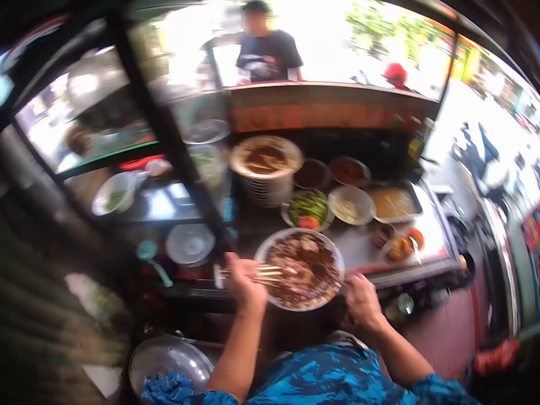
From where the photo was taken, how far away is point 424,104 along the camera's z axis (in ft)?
1.812

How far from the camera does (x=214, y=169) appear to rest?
1.592ft

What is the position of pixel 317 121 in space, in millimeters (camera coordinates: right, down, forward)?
(176, -295, 705)

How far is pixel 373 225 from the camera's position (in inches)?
26.34

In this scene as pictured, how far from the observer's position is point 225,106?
24.53 inches

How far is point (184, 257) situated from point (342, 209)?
1.756ft

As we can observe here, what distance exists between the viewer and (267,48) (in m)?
1.039

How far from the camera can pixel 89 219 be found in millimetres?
432

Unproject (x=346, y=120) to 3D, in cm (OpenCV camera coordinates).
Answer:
(28.4, -30.2, 68.2)

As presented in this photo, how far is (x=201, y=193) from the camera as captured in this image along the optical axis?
0.405m

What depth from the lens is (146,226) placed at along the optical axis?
62.2 centimetres

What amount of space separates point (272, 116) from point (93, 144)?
0.569 meters

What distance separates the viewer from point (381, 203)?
66.3cm

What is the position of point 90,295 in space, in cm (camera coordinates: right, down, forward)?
(-56.4, 29.4, 41.7)
